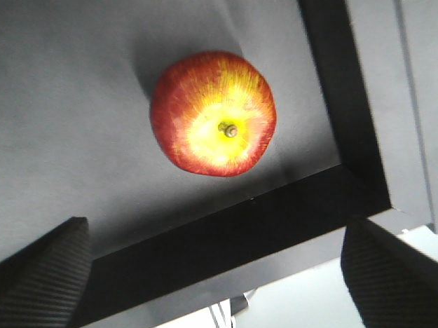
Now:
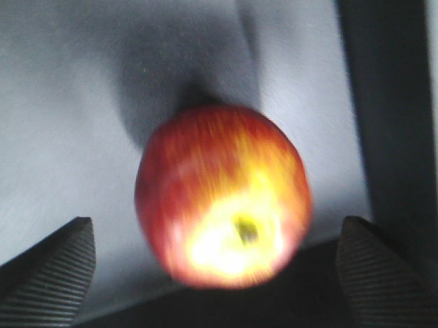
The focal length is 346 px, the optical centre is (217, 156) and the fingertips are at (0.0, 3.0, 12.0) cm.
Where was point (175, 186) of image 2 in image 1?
[178, 95]
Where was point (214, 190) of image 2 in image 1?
[204, 95]
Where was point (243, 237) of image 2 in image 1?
[226, 131]
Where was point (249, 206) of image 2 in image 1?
[229, 107]
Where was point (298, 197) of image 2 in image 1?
[265, 105]
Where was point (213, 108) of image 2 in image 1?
[204, 52]
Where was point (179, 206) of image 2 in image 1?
[181, 108]
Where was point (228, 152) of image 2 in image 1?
[213, 71]
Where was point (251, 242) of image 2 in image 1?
[233, 135]
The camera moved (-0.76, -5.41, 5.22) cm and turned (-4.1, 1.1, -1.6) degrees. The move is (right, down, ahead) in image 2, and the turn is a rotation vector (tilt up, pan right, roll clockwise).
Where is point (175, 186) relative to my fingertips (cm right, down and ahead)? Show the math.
Match in image 1: (178, 95)
Lens distortion: small
Without the rotation = (178, 95) rotated by (4.1, -1.1, 1.6) degrees = (173, 68)
Disparity in y = 68 - 186 = -118 px
Pixels from centre = 68 - 156 = -88 px
Depth = (focal length * move down - pixels from centre * move ahead) / disparity = (346 * (-5.41) - (-88) * 5.22) / (-118) = (-1871.86 - (-459.36)) / (-118) = -1412.5 / (-118) = 12.0 cm
Right of the camera = (x - centre x) * depth / focal length = (175 - 217) * 12.0 / 346 = -1.5 cm
Down from the camera = (y - centre y) * depth / focal length = (186 - 156) * 12.0 / 346 = 1.0 cm
Offset = (right, down, depth) - fingertips = (-1.5, 1.0, 12.0) - (0.0, 3.0, 12.0) = (-1.5, -2.0, 0.0) cm
Between the fingers? no
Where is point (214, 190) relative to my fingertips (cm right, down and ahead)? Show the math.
Match in image 1: (204, 95)
Lens distortion: small
Without the rotation = (204, 95) rotated by (4.1, -1.1, 1.6) degrees = (199, 69)
Disparity in y = 69 - 190 = -121 px
Pixels from centre = 69 - 156 = -87 px
Depth = (focal length * move down - pixels from centre * move ahead) / disparity = (346 * (-5.41) - (-87) * 5.22) / (-121) = (-1871.86 - (-454.14)) / (-121) = -1417.72 / (-121) = 11.7 cm
Right of the camera = (x - centre x) * depth / focal length = (214 - 217) * 11.7 / 346 = -0.1 cm
Down from the camera = (y - centre y) * depth / focal length = (190 - 156) * 11.7 / 346 = 1.1 cm
Offset = (right, down, depth) - fingertips = (-0.1, 1.1, 11.7) - (0.0, 3.0, 12.0) = (-0.1, -1.9, -0.3) cm
Between the fingers? no
